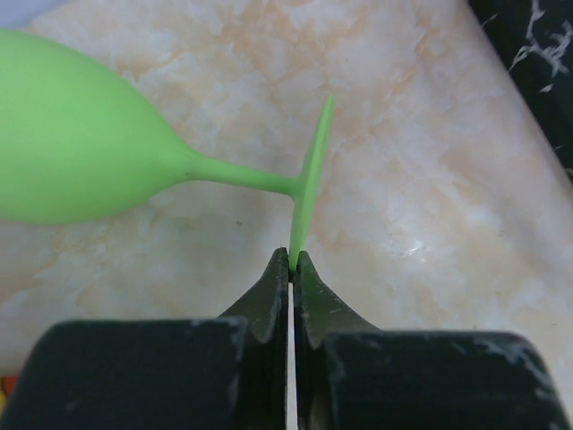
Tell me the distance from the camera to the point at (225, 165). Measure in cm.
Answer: 14.2 centimeters
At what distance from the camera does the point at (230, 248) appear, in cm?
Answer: 20.9 centimeters
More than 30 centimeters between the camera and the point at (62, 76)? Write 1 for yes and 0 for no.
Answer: 0
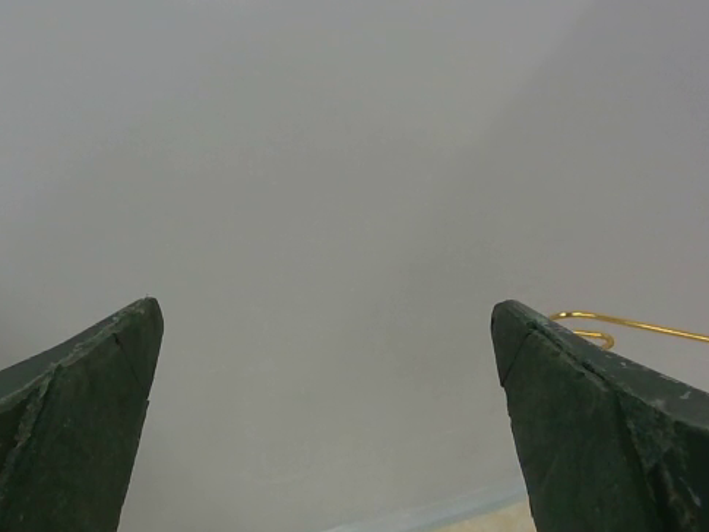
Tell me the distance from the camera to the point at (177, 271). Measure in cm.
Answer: 48.0 centimeters
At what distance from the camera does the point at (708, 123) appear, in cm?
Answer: 54.8 centimeters
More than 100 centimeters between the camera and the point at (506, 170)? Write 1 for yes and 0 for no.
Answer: 0
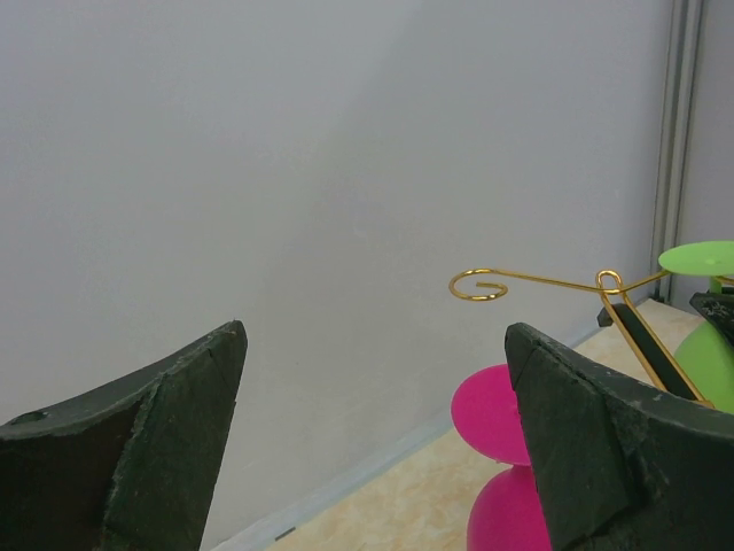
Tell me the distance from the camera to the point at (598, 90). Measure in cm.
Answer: 60.1 centimeters
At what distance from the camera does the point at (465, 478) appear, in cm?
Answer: 54.6 centimeters
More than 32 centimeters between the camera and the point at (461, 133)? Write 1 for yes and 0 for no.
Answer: 1
